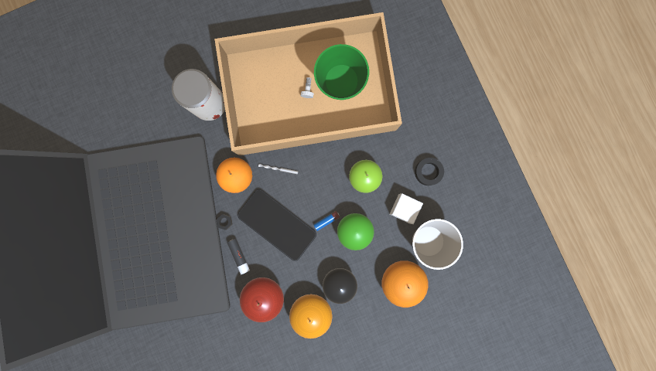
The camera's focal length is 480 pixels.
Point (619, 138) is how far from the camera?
1817 millimeters
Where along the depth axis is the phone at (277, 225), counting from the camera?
889 millimeters
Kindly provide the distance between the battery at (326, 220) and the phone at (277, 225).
93 millimeters
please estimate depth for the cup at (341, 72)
852 millimeters
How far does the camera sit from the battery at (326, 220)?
883 millimeters
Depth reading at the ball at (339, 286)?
829 millimeters
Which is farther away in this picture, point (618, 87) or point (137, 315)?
point (618, 87)
